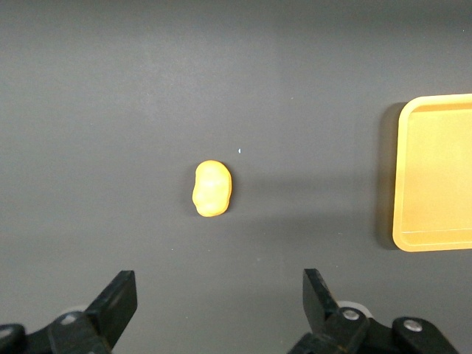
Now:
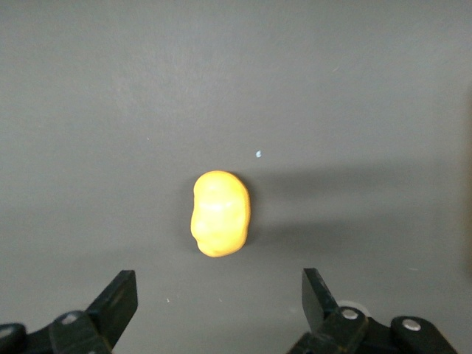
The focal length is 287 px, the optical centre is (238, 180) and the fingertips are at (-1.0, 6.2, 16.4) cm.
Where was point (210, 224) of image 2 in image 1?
[206, 194]
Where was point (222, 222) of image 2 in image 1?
[213, 193]
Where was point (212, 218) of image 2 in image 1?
[207, 191]
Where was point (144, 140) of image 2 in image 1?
[162, 137]
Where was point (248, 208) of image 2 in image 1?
[230, 186]
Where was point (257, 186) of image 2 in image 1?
[237, 172]
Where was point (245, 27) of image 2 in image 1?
[234, 67]
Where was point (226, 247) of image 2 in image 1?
[215, 210]
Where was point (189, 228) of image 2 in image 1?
[191, 197]
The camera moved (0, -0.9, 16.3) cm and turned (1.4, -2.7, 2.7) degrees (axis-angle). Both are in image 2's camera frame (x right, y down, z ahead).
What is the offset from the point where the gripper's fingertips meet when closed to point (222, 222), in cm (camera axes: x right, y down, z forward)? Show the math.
In image 1: (213, 193)
Lens distortion: small
With the camera's turn undone = (213, 193) rotated by (-1.4, 2.7, -2.7) degrees = (227, 201)
Disparity in y = 201 − 222 = -21 px
Pixels from centre = 201 − 180 = 21 px
Depth = (focal length × move down − pixels from centre × move ahead) ÷ disparity = (287 × (-0.9) − 21 × 16.3) ÷ (-21) = (-258.3 − 342.3) ÷ (-21) = -600.6 ÷ (-21) = 28.6 cm
Right of the camera = (x − centre x) × depth ÷ focal length = (222 − 238) × 28.6 ÷ 287 = -1.6 cm
Down from the camera = (y − centre y) × depth ÷ focal length = (222 − 180) × 28.6 ÷ 287 = 4.2 cm
Offset = (right, down, depth) − fingertips = (-1.6, 4.2, 28.6) − (-1.0, 6.2, 16.4) = (-0.6, -2.0, 12.2) cm
Between the fingers? no
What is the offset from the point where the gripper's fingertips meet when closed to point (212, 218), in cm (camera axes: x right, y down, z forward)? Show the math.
In image 1: (207, 191)
Lens distortion: small
With the camera's turn undone = (207, 191) rotated by (-1.4, 2.7, -2.7) degrees = (221, 199)
Disparity in y = 199 − 218 = -19 px
Pixels from centre = 199 − 180 = 19 px
Depth = (focal length × move down − pixels from centre × move ahead) ÷ disparity = (287 × (-0.9) − 19 × 16.3) ÷ (-19) = (-258.3 − 309.7) ÷ (-19) = -568 ÷ (-19) = 29.9 cm
Right of the camera = (x − centre x) × depth ÷ focal length = (212 − 238) × 29.9 ÷ 287 = -2.7 cm
Down from the camera = (y − centre y) × depth ÷ focal length = (218 − 180) × 29.9 ÷ 287 = 4.0 cm
Offset = (right, down, depth) − fingertips = (-2.7, 4.0, 29.9) − (-1.0, 6.2, 16.4) = (-1.7, -2.2, 13.5) cm
Between the fingers? no
